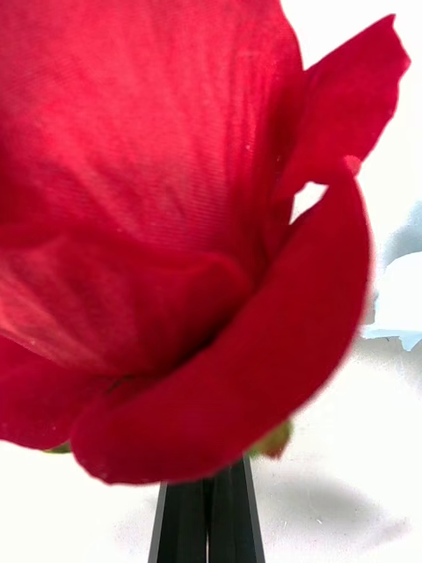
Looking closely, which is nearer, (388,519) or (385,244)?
(385,244)

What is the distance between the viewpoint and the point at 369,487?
120 millimetres

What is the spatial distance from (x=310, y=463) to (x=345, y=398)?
0.086ft

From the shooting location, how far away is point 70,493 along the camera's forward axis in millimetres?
117

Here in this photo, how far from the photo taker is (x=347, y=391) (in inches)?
4.40

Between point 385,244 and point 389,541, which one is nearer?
point 385,244

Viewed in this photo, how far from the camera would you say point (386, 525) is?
0.404 feet

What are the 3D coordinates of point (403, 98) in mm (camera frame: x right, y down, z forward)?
(53, -50, 93)

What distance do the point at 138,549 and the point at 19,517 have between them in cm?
4.3

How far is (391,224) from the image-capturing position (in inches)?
3.99

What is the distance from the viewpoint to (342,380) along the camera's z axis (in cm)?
11.1

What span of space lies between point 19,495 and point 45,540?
0.065 feet

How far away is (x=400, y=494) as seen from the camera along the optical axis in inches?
4.75

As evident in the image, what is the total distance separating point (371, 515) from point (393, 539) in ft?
0.046

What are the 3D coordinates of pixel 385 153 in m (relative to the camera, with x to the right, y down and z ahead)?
(0.050, -0.036, 0.097)

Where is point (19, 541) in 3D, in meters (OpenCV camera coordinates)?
(-0.067, 0.092, 0.120)

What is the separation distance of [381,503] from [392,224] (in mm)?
98

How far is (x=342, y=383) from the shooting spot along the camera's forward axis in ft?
0.365

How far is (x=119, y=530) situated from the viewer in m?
0.121
